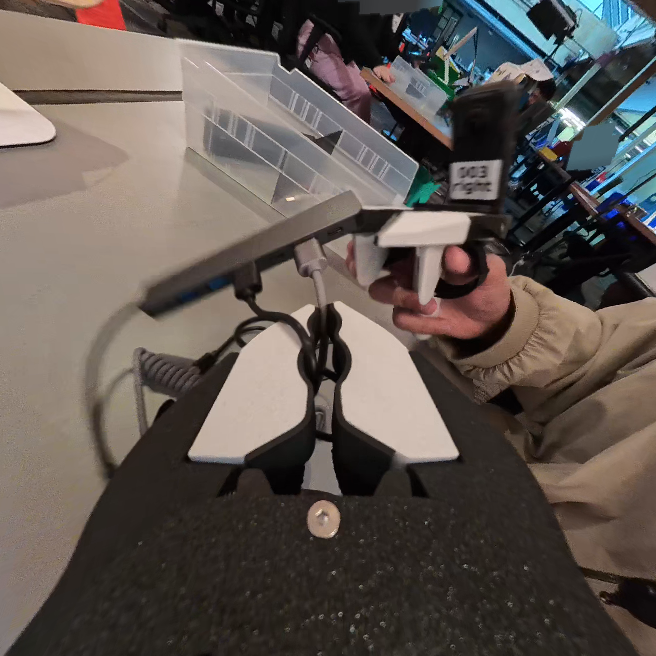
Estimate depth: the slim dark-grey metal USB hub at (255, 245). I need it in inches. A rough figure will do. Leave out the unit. 5
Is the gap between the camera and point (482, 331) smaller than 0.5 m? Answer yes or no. yes
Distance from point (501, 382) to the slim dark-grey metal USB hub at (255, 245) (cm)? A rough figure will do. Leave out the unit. 34
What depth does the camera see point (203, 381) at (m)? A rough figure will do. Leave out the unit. 0.08
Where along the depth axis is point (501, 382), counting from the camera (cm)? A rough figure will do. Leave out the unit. 33
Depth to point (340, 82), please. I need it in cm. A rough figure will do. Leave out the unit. 167
